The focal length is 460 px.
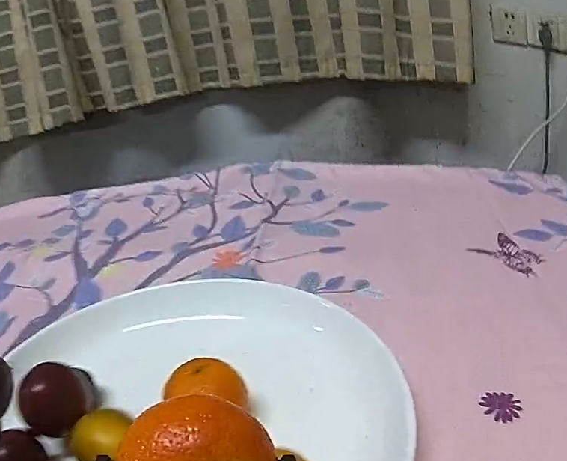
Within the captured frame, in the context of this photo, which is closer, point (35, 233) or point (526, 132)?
point (35, 233)

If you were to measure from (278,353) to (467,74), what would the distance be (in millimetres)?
751

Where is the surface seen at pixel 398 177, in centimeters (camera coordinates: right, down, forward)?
(14.2, -6.9, 55.9)

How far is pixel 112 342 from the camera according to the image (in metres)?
0.299

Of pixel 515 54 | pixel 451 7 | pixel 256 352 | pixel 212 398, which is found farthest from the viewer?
pixel 515 54

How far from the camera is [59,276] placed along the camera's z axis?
0.412 meters

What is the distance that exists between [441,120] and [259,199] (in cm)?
65.3

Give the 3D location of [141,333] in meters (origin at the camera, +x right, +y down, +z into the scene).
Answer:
(-0.099, 0.071, 0.305)

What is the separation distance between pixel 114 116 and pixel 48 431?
0.951 m

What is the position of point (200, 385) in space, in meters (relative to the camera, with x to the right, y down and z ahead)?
(-0.041, 0.076, 0.215)

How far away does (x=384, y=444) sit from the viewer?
19.4cm

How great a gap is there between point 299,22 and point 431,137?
14.78 inches

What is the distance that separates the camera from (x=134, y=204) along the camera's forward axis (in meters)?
0.552

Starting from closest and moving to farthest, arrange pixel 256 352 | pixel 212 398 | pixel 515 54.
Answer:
pixel 212 398 → pixel 256 352 → pixel 515 54

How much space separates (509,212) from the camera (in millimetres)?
474

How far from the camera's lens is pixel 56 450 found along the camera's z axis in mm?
206

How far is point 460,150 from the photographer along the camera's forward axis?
100.8 centimetres

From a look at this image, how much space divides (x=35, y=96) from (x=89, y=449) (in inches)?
34.25

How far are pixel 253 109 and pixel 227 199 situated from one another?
1.792 feet

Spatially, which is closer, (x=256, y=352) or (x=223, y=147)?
(x=256, y=352)

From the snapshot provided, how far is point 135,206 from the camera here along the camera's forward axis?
1.796 feet

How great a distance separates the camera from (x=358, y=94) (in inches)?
38.71

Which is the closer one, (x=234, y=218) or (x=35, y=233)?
(x=234, y=218)
